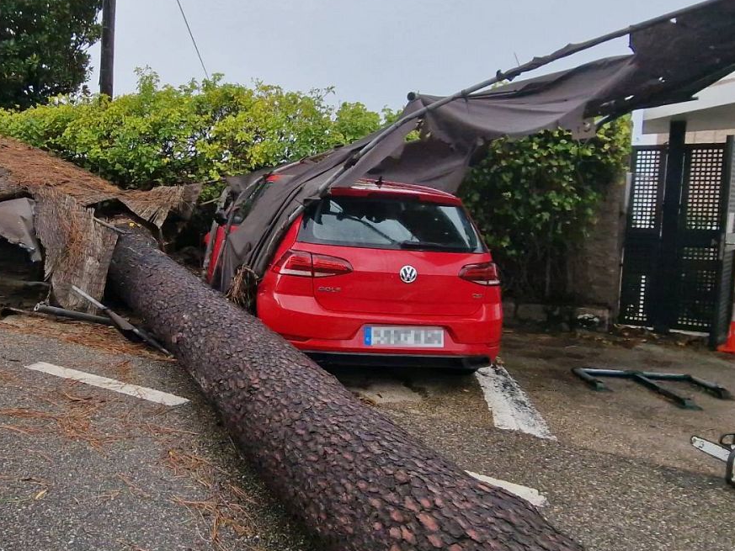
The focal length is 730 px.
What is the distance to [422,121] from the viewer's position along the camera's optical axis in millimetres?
5515

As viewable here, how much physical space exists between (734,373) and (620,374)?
1451mm

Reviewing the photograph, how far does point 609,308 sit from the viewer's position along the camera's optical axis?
8.53 m

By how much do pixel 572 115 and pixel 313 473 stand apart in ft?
11.4

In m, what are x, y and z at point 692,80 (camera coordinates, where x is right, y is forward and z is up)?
(2.35, 5.86, 1.43)

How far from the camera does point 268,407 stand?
3330mm

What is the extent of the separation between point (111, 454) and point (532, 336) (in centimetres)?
558

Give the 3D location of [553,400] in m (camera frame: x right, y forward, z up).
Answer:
(1.29, 5.41, -0.89)

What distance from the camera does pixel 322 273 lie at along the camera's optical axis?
4.75 meters

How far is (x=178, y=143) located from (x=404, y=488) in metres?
7.07

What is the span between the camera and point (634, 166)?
28.1 ft

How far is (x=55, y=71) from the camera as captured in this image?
17163 mm

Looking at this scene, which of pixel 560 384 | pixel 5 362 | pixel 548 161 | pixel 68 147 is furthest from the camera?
pixel 68 147

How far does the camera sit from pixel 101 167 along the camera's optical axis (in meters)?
9.12

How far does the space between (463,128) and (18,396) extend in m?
3.51

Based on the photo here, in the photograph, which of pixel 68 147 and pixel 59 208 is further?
pixel 68 147

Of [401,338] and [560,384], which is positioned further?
[560,384]

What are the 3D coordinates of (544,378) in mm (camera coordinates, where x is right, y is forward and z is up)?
(1385, 6102, -826)

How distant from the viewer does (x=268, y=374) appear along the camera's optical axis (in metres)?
3.64

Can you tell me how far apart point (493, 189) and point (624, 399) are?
316 centimetres

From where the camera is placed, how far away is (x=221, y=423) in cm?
400

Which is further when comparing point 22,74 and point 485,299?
point 22,74

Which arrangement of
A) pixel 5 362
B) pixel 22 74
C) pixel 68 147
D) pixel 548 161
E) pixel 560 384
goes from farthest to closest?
pixel 22 74, pixel 68 147, pixel 548 161, pixel 560 384, pixel 5 362
